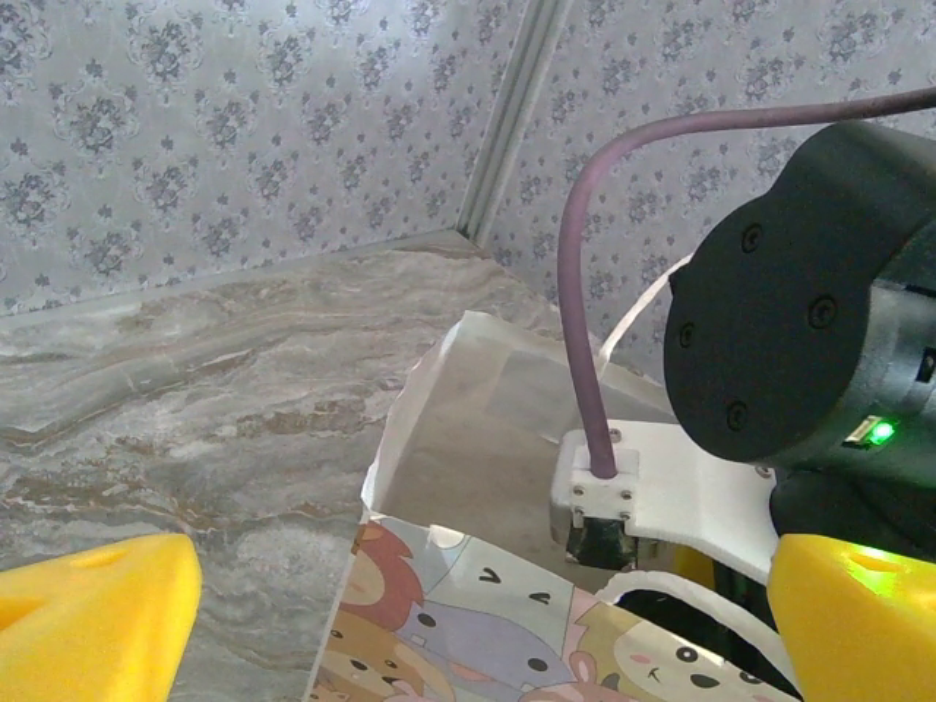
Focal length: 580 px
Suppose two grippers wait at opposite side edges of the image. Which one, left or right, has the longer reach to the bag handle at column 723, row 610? left
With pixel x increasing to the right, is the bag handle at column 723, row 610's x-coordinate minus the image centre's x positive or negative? positive
